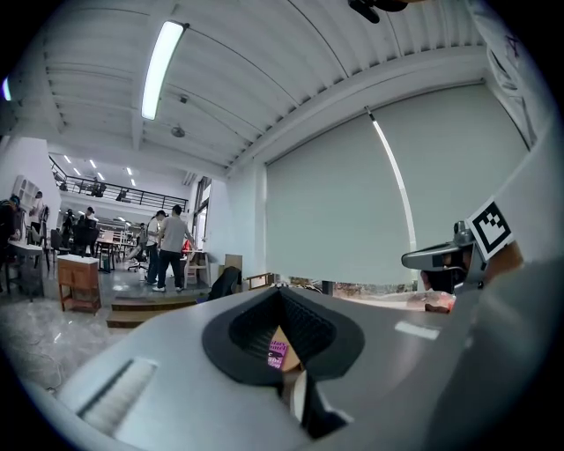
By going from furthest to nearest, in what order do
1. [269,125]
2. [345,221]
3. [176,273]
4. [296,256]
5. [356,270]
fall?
1. [176,273]
2. [269,125]
3. [296,256]
4. [345,221]
5. [356,270]

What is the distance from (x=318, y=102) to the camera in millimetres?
1261

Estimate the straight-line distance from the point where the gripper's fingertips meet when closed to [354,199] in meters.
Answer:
1.349

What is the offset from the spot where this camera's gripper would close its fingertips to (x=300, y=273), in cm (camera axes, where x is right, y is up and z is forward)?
(25.3, -54.7, 140.2)

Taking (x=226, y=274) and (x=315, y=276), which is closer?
(x=315, y=276)

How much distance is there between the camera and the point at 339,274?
1.196 meters

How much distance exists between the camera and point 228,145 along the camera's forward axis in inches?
84.74

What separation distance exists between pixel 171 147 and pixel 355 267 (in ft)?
11.109

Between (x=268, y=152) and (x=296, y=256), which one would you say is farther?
(x=268, y=152)

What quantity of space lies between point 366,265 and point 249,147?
2.469 metres

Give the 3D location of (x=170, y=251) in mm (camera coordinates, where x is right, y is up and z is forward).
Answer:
(-1884, -499, 1938)

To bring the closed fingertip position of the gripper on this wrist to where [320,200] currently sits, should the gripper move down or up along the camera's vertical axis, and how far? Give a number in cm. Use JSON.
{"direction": "up", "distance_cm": 31.3}

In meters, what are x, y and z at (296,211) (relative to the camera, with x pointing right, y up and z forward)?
(0.235, 0.145, 1.683)

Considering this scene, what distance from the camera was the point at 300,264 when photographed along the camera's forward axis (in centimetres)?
152.9

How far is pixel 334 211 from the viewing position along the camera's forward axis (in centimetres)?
133.2

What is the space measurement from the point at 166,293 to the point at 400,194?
11.429ft

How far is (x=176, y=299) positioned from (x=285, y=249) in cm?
199.2

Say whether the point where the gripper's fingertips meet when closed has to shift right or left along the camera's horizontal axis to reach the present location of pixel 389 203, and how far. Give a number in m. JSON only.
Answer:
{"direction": "right", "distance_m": 0.969}

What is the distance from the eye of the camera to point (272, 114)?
1.597 meters

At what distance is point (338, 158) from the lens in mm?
1355

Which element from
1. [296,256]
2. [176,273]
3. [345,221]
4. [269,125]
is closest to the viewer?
[345,221]

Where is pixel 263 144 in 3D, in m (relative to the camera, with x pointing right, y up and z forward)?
(-0.227, 1.263, 1.958)

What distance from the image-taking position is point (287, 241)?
170.9cm

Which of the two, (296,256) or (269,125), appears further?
(269,125)

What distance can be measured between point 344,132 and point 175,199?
6185 millimetres

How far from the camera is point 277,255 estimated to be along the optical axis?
1801 millimetres

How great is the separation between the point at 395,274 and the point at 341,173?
1.117 meters
